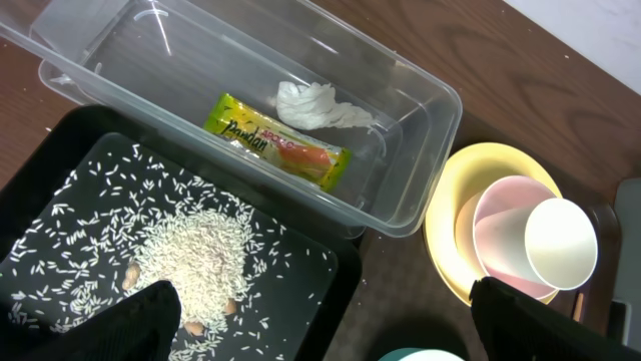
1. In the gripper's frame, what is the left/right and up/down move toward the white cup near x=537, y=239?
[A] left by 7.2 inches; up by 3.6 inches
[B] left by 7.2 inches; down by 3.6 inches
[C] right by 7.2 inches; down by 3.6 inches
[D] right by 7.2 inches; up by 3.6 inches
[C] right by 7.2 inches; down by 3.6 inches
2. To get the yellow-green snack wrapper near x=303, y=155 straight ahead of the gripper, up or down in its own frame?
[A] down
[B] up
[A] down
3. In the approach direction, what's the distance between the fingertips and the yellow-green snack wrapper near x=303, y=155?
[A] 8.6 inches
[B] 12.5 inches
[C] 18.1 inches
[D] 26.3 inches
[A] 8.6 inches
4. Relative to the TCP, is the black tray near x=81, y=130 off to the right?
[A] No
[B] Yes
[A] No
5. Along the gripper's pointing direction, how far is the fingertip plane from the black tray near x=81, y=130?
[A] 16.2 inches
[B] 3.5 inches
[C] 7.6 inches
[C] 7.6 inches
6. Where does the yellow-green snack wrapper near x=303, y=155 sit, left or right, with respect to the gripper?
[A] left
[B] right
[A] left
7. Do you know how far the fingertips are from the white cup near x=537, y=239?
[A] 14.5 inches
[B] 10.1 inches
[B] 10.1 inches
